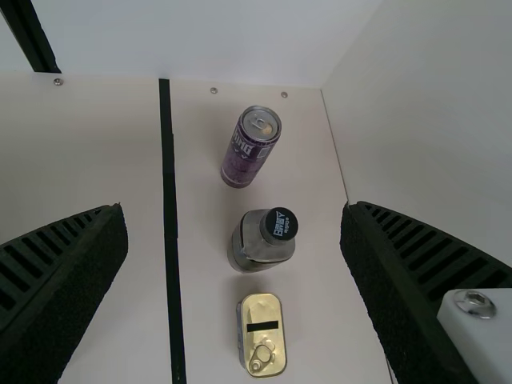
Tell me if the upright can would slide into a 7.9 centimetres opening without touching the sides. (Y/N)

Y

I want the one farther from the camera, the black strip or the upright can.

Probably the black strip.

